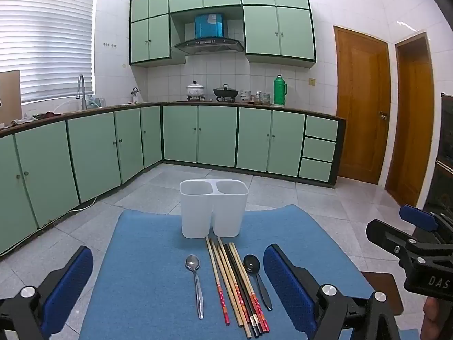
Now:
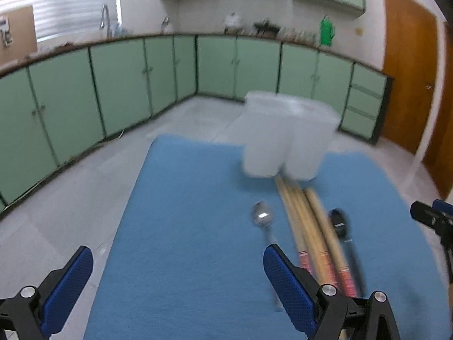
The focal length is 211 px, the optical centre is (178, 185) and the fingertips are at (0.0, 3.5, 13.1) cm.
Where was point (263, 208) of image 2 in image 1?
[191, 258]
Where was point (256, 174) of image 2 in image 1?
[191, 236]
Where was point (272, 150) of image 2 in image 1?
[200, 220]
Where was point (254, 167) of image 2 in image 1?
[188, 233]
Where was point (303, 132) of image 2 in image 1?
[222, 205]
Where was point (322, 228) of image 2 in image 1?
[236, 269]
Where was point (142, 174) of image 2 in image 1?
[112, 241]
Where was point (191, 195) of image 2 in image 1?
[146, 253]
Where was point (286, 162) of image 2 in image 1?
[213, 227]
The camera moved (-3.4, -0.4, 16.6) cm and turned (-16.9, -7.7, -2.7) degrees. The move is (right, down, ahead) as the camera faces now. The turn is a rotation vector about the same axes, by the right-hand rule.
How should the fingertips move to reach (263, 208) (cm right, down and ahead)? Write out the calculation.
Match in image 1: (191, 258)
Lens distortion: too large to triangulate
Estimated depth ≈ 26.3 cm
Right of the camera ≈ 11.3 cm
Down from the camera ≈ 3.0 cm
From the fingertips = (right, down, depth) − fingertips = (11.3, 3.0, 26.3) − (0.0, 3.5, 13.1) = (11.3, -0.5, 13.2) cm
Between the fingers? no
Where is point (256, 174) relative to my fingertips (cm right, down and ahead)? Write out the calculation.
Match in image 1: (191, 236)
Lens distortion: too large to triangulate
Estimated depth ≈ 32.9 cm
Right of the camera ≈ 12.9 cm
Down from the camera ≈ -1.9 cm
From the fingertips = (right, down, depth) − fingertips = (12.9, -1.9, 32.9) − (0.0, 3.5, 13.1) = (12.9, -5.4, 19.8) cm
Between the fingers? no
